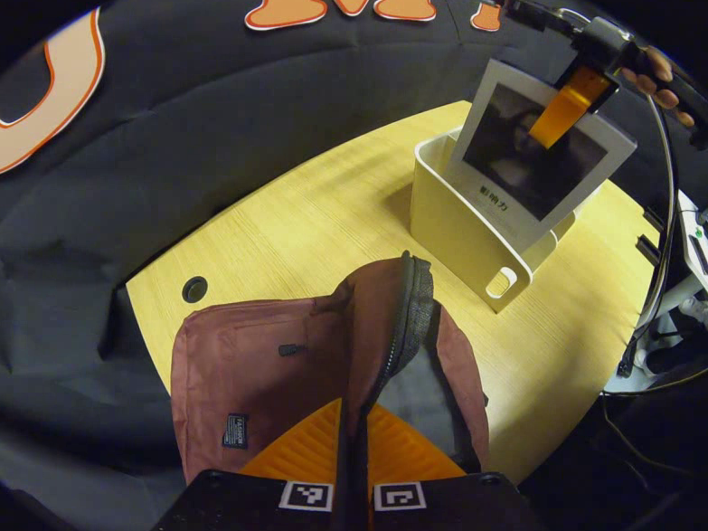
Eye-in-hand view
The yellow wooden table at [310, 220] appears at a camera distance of 50.5 centimeters.
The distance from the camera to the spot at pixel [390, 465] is 7.7 centimeters.
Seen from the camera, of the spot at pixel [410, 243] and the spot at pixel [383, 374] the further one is the spot at pixel [410, 243].
